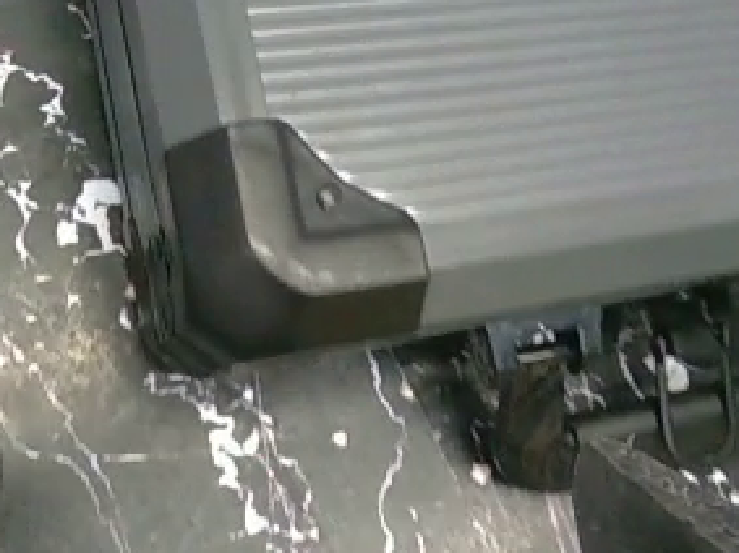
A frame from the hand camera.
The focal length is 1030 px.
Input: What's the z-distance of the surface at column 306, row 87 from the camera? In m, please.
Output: 0.224 meters
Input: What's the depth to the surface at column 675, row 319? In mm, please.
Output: 319 millimeters
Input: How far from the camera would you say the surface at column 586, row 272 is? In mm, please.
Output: 244 millimeters
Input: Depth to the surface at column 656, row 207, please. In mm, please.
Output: 249 millimeters
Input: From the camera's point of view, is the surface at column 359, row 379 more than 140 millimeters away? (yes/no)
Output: yes
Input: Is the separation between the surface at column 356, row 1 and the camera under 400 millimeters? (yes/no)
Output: yes
